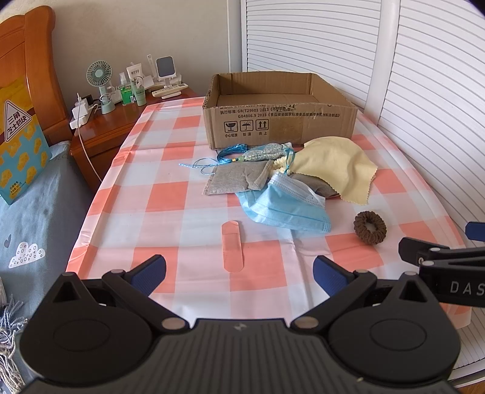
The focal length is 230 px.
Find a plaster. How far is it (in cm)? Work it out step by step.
Position in the image: (232, 250)
Edge pixels: (222, 247), (241, 246)
Apparent span = sqrt((241 - 222)**2 + (247 - 246)**2) = 19 px
Actual span ~ 2.1 cm
Distance = focal length * actual span / apparent span = 230 * 2.1 / 19 = 25.4 cm
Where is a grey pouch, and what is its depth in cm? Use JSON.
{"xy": [233, 180], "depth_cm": 29.0}
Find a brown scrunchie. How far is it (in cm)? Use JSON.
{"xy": [370, 227], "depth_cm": 24.1}
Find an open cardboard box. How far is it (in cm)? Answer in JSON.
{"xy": [279, 127], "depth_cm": 34.0}
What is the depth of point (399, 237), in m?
0.23
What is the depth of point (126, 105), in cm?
71.8
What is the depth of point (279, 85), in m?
0.51
